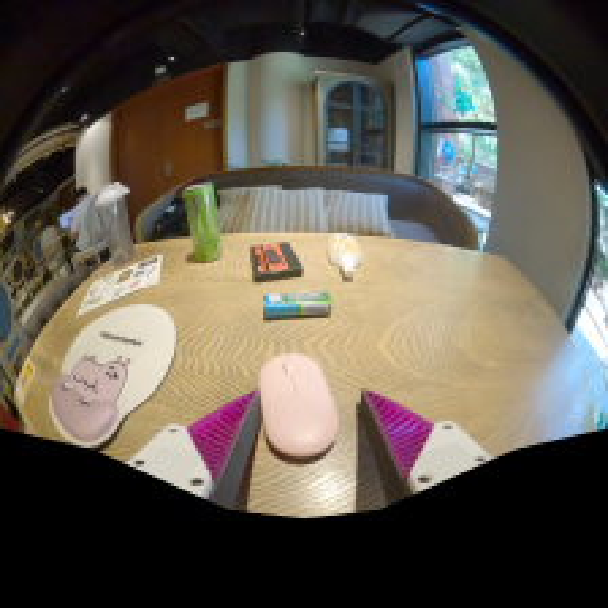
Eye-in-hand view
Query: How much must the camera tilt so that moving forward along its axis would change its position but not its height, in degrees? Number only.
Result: 36
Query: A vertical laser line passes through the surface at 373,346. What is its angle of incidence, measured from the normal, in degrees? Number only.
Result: 0
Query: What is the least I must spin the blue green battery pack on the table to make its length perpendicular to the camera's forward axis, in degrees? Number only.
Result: 3
